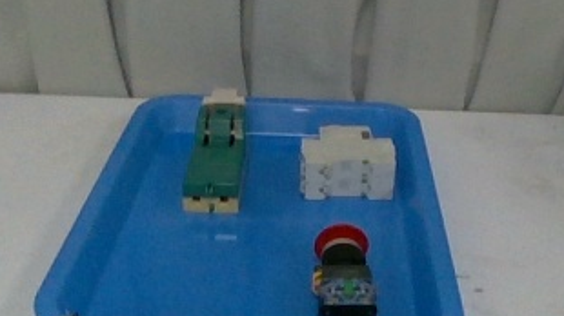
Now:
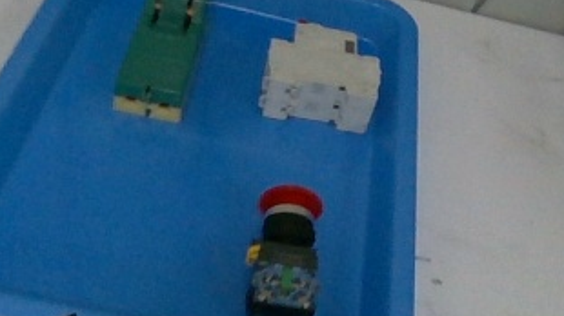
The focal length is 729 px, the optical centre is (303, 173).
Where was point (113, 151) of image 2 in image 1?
[189, 238]
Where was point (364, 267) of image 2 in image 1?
[413, 286]
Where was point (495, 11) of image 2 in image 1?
[483, 105]
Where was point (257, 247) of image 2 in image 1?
[319, 273]
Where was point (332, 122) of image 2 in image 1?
[363, 195]
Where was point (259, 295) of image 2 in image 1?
[328, 301]
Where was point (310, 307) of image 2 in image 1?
[372, 305]
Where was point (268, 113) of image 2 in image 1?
[309, 196]
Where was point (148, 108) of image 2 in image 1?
[211, 203]
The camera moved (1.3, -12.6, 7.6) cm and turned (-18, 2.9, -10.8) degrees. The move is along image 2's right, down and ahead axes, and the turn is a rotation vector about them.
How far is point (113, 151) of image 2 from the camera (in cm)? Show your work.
In image 1: (189, 238)
Lens distortion: small
Corrected for the turn = (189, 238) rotated by (18, -2.9, 10.8) degrees = (159, -21)
Disparity in y = -21 − 151 = -172 px
Pixels from centre = -21 − 173 = -194 px
Depth = (focal length × move down − pixels from centre × move ahead) / disparity = (729 × (-12.6) − (-194) × 7.6) / (-172) = (-9185.4 − (-1474.4)) / (-172) = -7711 / (-172) = 44.8 cm
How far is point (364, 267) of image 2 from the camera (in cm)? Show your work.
In image 1: (413, 286)
Lens distortion: small
Corrected for the turn = (413, 286) rotated by (18, -2.9, 10.8) degrees = (374, 72)
Disparity in y = 72 − 267 = -195 px
Pixels from centre = 72 − 173 = -101 px
Depth = (focal length × move down − pixels from centre × move ahead) / disparity = (729 × (-12.6) − (-101) × 7.6) / (-195) = (-9185.4 − (-767.6)) / (-195) = -8417.8 / (-195) = 43.2 cm
